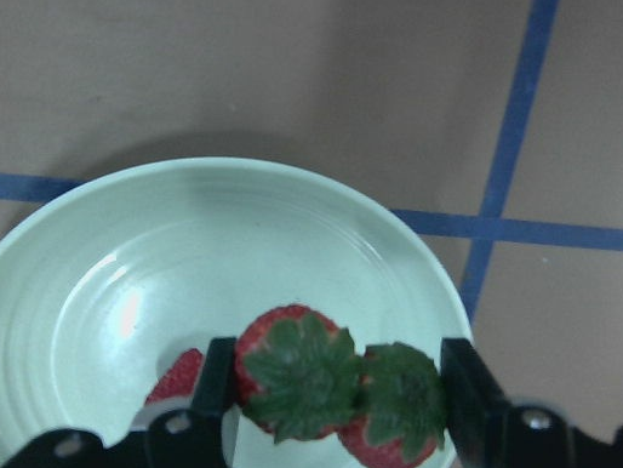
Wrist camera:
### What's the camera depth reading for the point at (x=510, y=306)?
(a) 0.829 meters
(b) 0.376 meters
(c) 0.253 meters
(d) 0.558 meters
(c) 0.253 meters

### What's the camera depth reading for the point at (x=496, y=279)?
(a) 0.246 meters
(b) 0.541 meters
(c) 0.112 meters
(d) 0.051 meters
(a) 0.246 meters

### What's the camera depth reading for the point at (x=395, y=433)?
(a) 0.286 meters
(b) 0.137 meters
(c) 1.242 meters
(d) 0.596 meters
(b) 0.137 meters

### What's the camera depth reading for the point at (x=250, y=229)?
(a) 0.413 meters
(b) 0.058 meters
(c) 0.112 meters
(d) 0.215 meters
(d) 0.215 meters

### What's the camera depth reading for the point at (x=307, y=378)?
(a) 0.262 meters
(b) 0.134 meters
(b) 0.134 meters

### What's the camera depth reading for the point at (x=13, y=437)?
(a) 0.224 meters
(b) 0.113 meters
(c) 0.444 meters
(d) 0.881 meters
(a) 0.224 meters

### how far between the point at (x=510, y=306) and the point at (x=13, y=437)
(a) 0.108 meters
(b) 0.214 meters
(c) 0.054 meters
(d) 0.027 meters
(b) 0.214 meters

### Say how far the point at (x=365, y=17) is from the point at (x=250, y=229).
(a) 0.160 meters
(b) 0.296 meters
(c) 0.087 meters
(c) 0.087 meters

